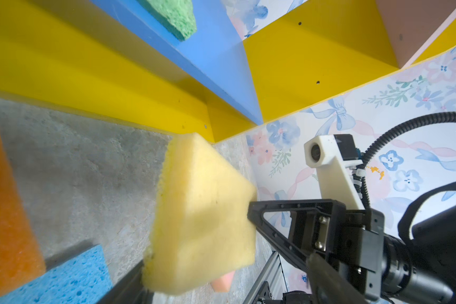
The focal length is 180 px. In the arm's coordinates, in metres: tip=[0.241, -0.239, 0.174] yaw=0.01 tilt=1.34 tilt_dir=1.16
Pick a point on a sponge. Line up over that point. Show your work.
Sponge: at (203, 232)
Where the gripper would land: (78, 281)
Error right in the picture ≈ -0.013 m (as if seen from straight overhead; perspective puts the point's pixel right of the landing spot)
Error up in the picture ≈ 0.014 m
Picture right, in the arm's axes = (cos(yaw), sin(yaw)) = (cos(0.01), sin(0.01)) = (1.000, 0.010)
Picture up, in the arm's axes = (-sin(yaw), cos(yaw)) = (-0.010, 1.000)
Move = error right × picture right + error up × picture up = -0.013 × (1.000, 0.010) + 0.014 × (-0.010, 1.000) = (-0.013, 0.014) m
Goal = tip + move = (0.241, -0.239) + (-0.013, 0.014) = (0.228, -0.225) m
Distance to move = √((-0.013)² + 0.014²) = 0.019 m
Already lined up (within 0.02 m)? 0.019 < 0.02, so yes
